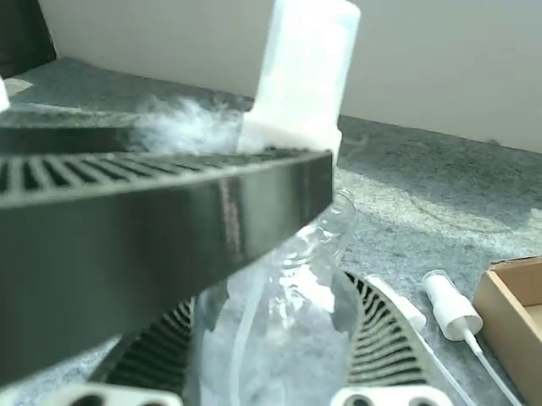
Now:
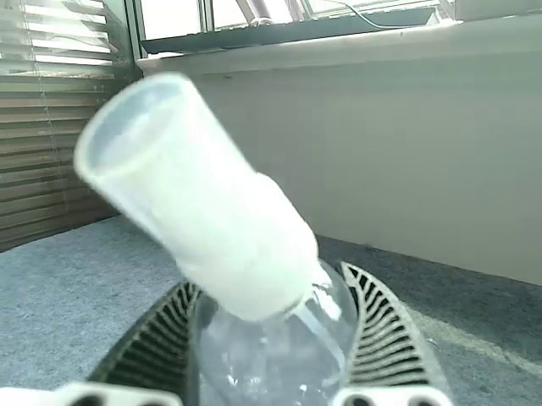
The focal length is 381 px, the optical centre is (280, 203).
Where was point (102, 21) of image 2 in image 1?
out of view
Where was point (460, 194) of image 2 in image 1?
[383, 42]
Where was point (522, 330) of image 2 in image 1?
[429, 176]
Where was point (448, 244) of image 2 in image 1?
[369, 98]
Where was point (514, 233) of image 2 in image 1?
[432, 83]
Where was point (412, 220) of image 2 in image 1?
hidden
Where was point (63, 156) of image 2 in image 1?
out of view
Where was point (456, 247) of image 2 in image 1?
[377, 101]
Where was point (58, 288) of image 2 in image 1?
out of view
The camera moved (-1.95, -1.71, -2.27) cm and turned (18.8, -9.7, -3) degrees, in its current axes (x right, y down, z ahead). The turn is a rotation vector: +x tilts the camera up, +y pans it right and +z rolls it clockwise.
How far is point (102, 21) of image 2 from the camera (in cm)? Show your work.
Same point in image 1: out of view, so can't triangulate
Depth ≈ 67.5 cm
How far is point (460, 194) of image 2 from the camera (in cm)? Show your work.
Same point in image 1: (383, 42)
Lens distortion: small
With the camera's turn undone = (383, 42) rotated by (-18.8, 9.7, 3) degrees = (451, 178)
Disparity in y = 178 - 194 = -16 px
Pixels from centre = 178 - 203 = -25 px
Depth = (focal length * move down - pixels from centre * move ahead) / disparity = (381 * (-1.71) - (-25) * (-2.27)) / (-16) = (-651.51 - 56.75) / (-16) = -708.26 / (-16) = 44.3 cm
